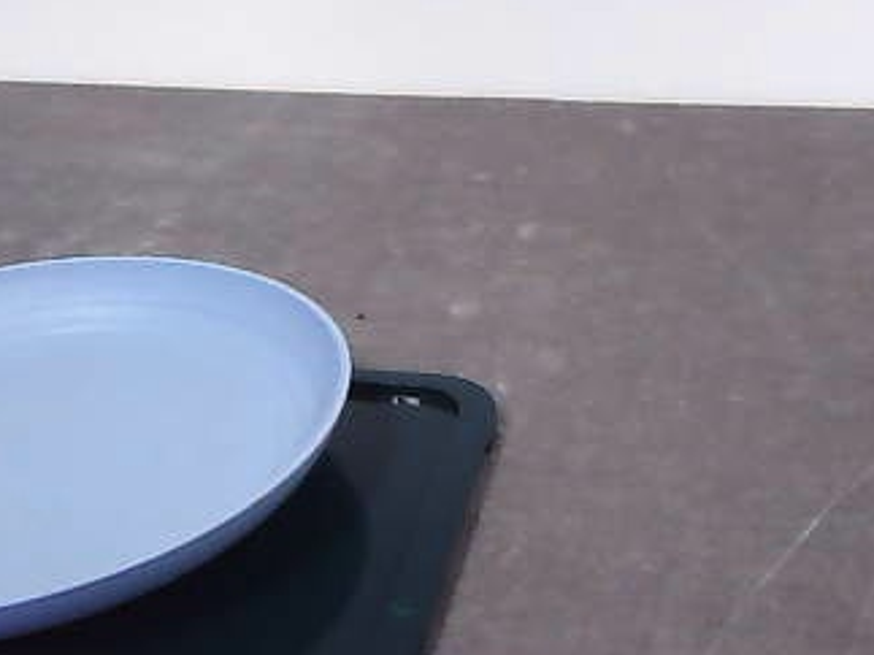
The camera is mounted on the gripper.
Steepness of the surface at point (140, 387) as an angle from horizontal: 6 deg
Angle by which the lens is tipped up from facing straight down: 63 deg
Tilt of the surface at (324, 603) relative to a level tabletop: 1 deg
